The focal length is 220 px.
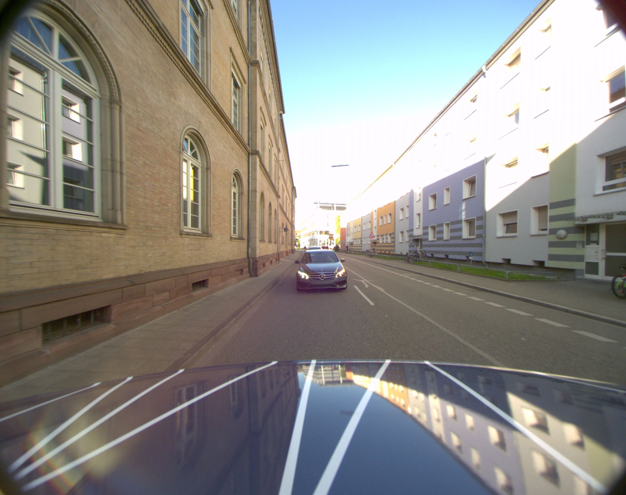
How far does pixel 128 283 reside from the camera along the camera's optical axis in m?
3.89

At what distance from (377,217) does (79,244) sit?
3588 centimetres

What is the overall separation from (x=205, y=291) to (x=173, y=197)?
2785 millimetres

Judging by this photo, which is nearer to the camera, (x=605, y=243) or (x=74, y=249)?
(x=74, y=249)

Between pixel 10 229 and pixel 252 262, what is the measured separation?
803 cm

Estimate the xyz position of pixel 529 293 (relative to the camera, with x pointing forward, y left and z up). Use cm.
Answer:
(778, -760, -153)

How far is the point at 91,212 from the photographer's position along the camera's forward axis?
11.4ft

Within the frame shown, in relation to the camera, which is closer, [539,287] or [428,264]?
[539,287]

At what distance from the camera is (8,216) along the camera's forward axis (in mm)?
2555

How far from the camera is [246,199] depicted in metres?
10.2

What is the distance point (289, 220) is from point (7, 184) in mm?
35017

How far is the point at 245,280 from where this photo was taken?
9.74 m

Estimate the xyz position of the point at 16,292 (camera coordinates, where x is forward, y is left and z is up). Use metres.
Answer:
(2.45, 3.32, -0.48)

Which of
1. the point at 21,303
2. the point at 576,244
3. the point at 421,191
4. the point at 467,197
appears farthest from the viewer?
the point at 421,191

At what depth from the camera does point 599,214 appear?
7.96m

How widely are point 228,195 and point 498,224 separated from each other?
46.5 ft

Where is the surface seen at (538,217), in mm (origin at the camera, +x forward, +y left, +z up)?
(10329, -10519, 1514)

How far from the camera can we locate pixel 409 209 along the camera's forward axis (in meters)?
24.8

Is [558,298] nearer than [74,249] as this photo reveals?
No

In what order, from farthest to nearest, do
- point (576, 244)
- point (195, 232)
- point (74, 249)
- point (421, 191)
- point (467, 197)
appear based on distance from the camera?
point (421, 191) → point (467, 197) → point (576, 244) → point (195, 232) → point (74, 249)

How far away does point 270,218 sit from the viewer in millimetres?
15791

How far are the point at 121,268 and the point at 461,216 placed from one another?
18223mm

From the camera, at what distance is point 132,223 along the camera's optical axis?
13.0ft
